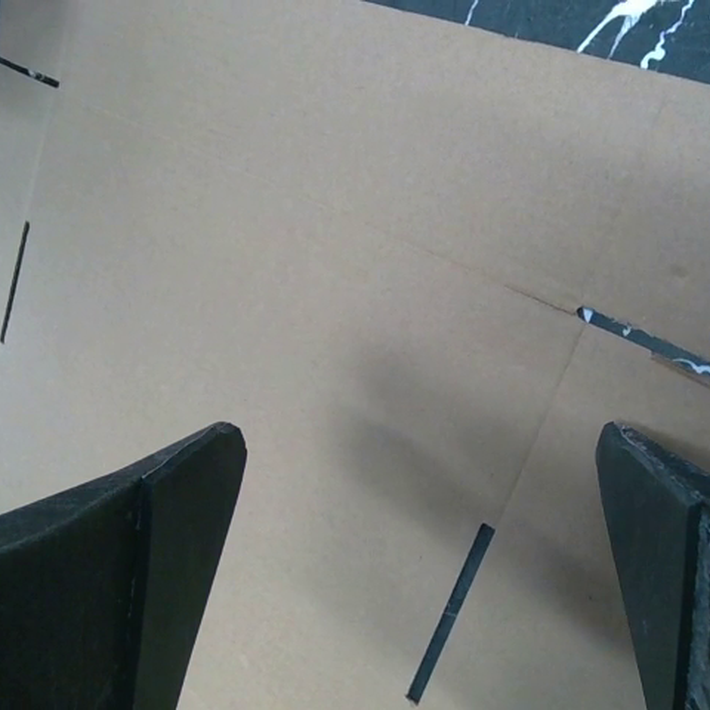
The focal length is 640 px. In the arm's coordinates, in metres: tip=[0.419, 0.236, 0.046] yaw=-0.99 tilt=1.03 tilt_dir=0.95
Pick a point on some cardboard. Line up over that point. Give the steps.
Cardboard: pixel (332, 218)
Where the gripper would land: (475, 430)
Gap right in the picture ≈ -0.048 m
Gap up in the picture ≈ 0.065 m
Picture right, in the arm's axes = (cos(yaw), sin(yaw)) = (cos(-0.99), sin(-0.99)) = (0.549, -0.836)
Picture up, in the arm's axes = (-sin(yaw), cos(yaw)) = (0.836, 0.549)
Move = gap right · picture right + gap up · picture up = -0.048 · (0.549, -0.836) + 0.065 · (0.836, 0.549) = (0.028, 0.076) m
Target = tip + move = (0.419, 0.236) + (0.028, 0.076) = (0.447, 0.312) m
Length of the move = √(0.028² + 0.076²) = 0.081 m
Lined up to begin with (within 0.02 m)? 0.081 ≥ 0.02, so no
